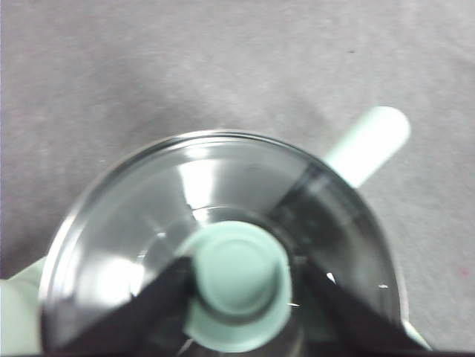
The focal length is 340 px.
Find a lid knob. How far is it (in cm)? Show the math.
Pixel: (239, 277)
Edge pixels: (195, 283), (292, 293)
Apparent size = √((292 − 195)² + (293 − 283)²) = 98 px
Physical size ≈ 3.3 cm
Depth = focal length × physical size ÷ apparent size = 340 × 3.3 ÷ 98 = 11.4 cm
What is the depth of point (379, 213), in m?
0.327
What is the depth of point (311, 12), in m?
0.417
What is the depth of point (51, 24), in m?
0.376
